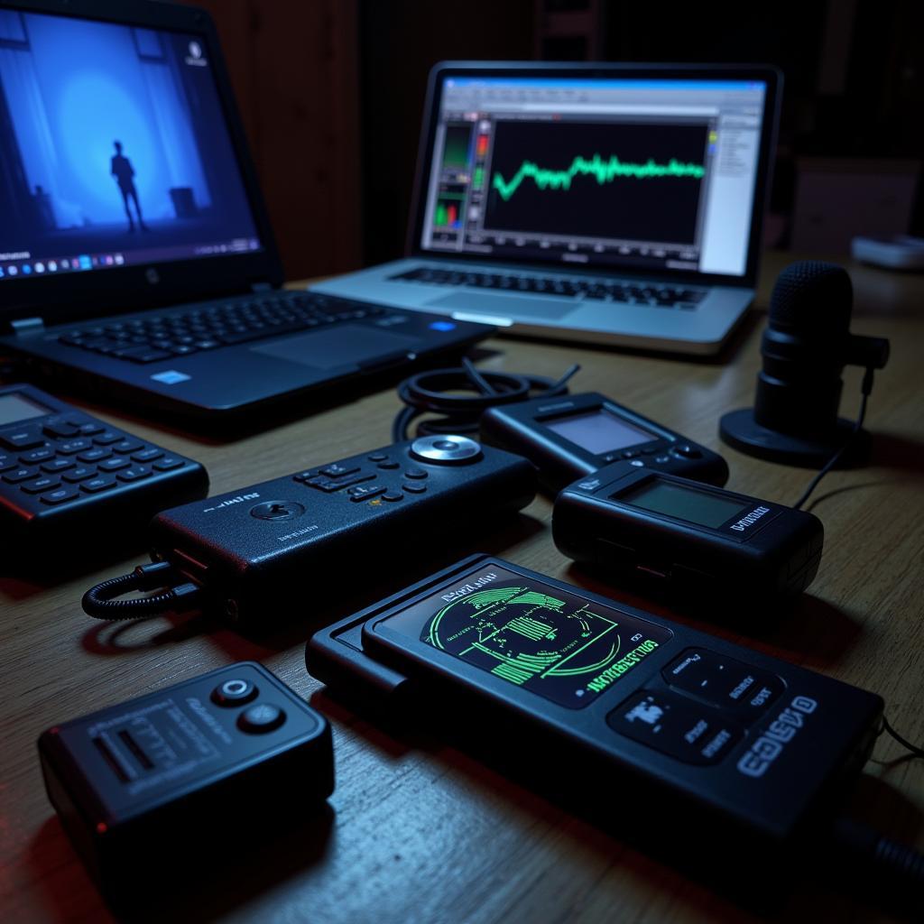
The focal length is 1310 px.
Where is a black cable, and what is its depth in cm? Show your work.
Pixel: (469, 402)
Edge pixels: (397, 414), (578, 368)
Apparent size = √((578 − 397)² + (414 − 368)²) = 187 px
Physical size ≈ 10.4 cm
Depth = focal length × physical size ÷ apparent size = 1310 × 10.4 ÷ 187 = 72.9 cm
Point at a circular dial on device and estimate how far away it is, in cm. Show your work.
Pixel: (446, 448)
Edge pixels: (411, 448), (480, 449)
Apparent size = √((480 − 411)² + (449 − 448)²) = 69 px
Physical size ≈ 3.3 cm
Depth = focal length × physical size ÷ apparent size = 1310 × 3.3 ÷ 69 = 62.7 cm
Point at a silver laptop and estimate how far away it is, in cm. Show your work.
Pixel: (586, 202)
Edge pixels: (313, 287), (768, 177)
Apparent size = √((768 − 313)² + (287 − 177)²) = 468 px
Physical size ≈ 36.0 cm
Depth = focal length × physical size ÷ apparent size = 1310 × 36.0 ÷ 468 = 100.8 cm
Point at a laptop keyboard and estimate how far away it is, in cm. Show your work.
Pixel: (217, 324)
Edge pixels: (61, 341), (383, 308)
Apparent size = √((383 − 61)² + (341 − 308)²) = 324 px
Physical size ≈ 20.2 cm
Depth = focal length × physical size ÷ apparent size = 1310 × 20.2 ÷ 324 = 81.7 cm
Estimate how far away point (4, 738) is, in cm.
48.4
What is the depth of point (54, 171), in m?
0.802
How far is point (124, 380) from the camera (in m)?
0.719
